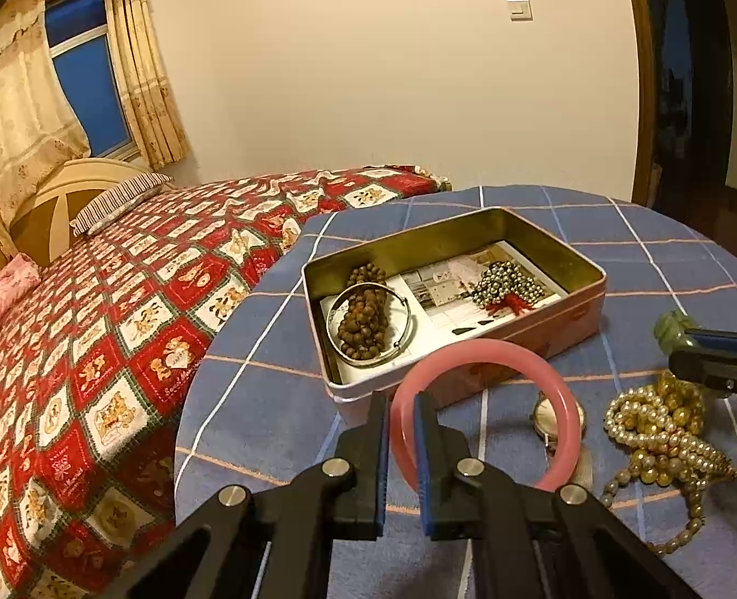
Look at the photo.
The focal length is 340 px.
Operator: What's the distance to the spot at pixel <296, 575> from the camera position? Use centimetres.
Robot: 4.3 centimetres
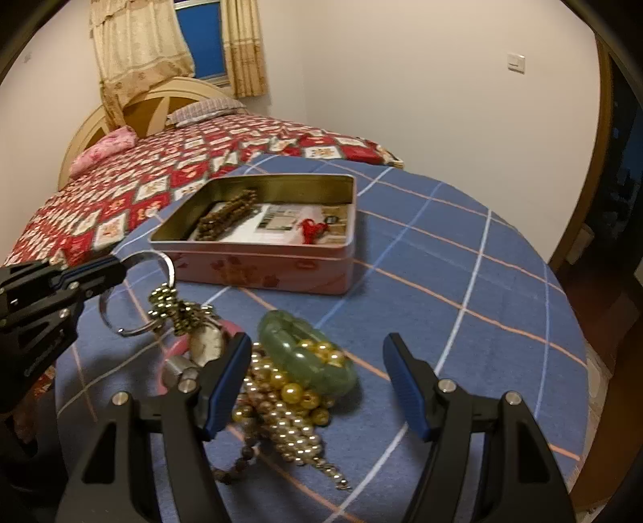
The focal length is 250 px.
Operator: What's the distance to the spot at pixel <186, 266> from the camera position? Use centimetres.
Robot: 20.9 centimetres
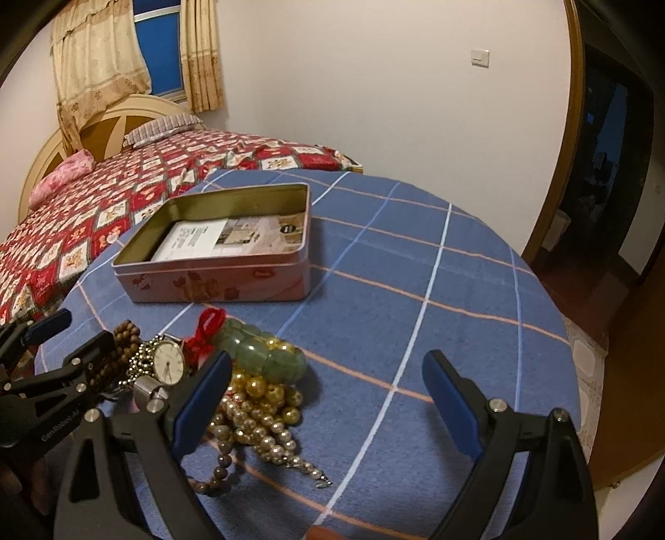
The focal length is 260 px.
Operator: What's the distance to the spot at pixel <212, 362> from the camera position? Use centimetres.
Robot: 9.4 centimetres
